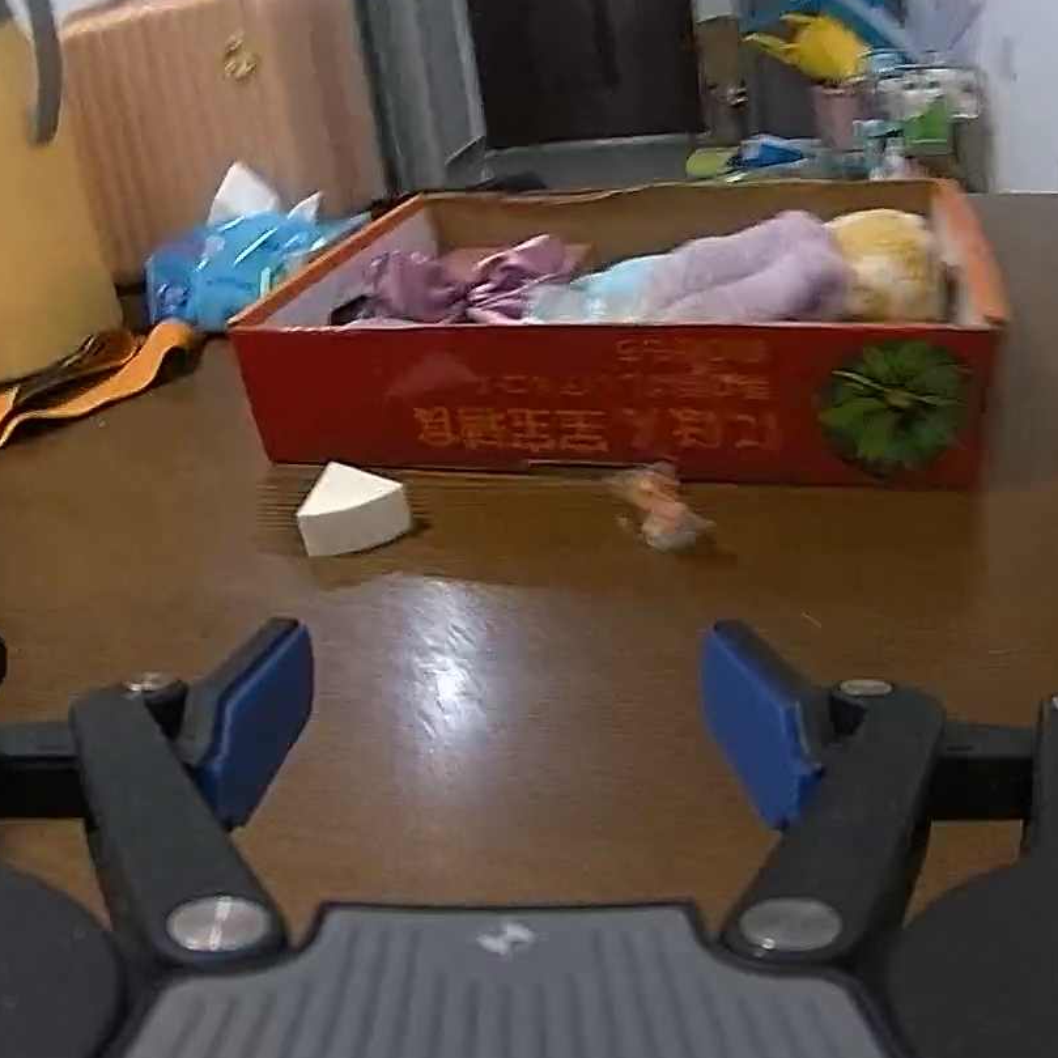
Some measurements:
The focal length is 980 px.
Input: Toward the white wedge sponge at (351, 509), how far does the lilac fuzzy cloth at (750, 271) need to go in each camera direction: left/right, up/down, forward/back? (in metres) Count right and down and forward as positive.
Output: -0.175, 0.104, -0.078
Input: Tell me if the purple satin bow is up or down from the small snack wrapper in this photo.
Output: up
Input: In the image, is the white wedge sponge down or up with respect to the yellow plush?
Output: down
